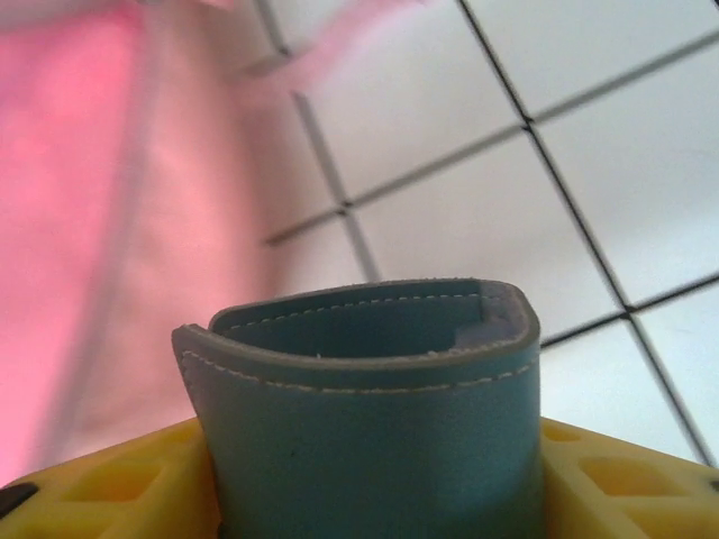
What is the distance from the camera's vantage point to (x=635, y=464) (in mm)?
69

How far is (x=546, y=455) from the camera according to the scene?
7.1 cm

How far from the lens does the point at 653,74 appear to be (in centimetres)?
20.7

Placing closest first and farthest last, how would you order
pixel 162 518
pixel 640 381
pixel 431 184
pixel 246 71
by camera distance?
1. pixel 162 518
2. pixel 640 381
3. pixel 431 184
4. pixel 246 71

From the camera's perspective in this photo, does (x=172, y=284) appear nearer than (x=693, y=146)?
No

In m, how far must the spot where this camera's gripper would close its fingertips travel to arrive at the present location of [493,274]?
0.137

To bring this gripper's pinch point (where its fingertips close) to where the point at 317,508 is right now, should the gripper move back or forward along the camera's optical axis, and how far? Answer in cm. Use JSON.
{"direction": "back", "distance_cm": 3.2}

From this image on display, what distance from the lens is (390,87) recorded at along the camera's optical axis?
0.235 meters

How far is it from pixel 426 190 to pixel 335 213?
0.048 meters

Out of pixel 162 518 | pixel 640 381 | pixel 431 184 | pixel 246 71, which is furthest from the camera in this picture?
pixel 246 71

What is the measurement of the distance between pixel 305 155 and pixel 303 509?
0.205 meters

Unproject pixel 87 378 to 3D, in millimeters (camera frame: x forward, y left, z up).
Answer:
(233, 144, -56)

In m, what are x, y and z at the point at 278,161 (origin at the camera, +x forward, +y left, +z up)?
(0.244, 0.045, 0.062)

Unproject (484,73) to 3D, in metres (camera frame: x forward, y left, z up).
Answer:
(0.225, -0.064, 0.102)

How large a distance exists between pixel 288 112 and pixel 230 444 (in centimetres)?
21.5

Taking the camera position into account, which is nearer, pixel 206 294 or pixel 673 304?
pixel 673 304

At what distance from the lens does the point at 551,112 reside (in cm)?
21.5

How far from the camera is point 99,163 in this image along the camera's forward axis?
0.805ft

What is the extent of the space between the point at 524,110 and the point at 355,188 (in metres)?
0.092

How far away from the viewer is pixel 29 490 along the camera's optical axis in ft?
0.207

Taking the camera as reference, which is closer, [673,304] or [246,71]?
[673,304]

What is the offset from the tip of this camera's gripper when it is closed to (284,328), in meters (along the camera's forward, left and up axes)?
(0.010, 0.019, 0.022)

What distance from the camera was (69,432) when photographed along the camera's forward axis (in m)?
0.231

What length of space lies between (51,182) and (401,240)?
197mm

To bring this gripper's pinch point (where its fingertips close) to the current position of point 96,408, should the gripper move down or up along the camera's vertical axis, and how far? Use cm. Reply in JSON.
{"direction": "down", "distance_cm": 3.7}

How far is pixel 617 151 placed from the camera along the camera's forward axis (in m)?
0.205

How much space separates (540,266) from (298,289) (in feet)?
0.391
